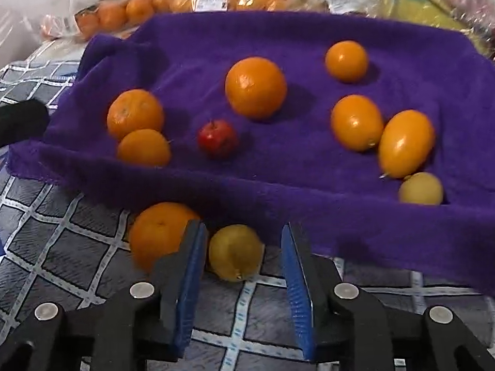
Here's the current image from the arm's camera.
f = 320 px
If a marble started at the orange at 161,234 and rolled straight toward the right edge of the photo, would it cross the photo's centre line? Yes.
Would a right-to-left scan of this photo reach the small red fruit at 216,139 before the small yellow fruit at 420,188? No.
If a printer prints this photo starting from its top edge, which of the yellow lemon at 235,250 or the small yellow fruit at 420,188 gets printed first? The small yellow fruit.
